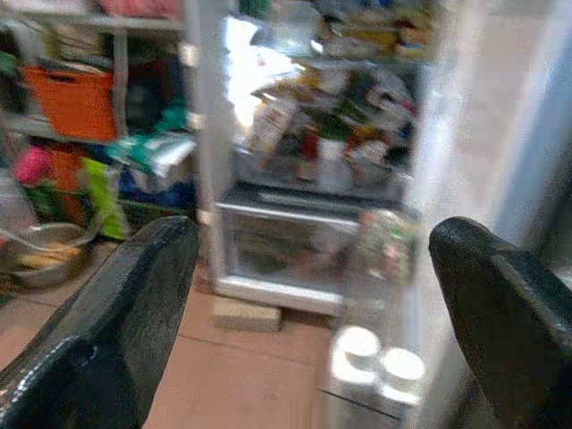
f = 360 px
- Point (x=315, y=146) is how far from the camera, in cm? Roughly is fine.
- 93 centimeters.
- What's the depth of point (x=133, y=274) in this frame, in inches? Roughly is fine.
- 3 inches.
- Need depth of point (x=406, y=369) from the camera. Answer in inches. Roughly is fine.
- 15 inches.
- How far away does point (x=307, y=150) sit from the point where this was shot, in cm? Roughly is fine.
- 94 centimeters.
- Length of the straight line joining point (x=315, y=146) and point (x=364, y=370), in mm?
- 644 millimeters.
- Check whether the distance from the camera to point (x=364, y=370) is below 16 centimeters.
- Nope.
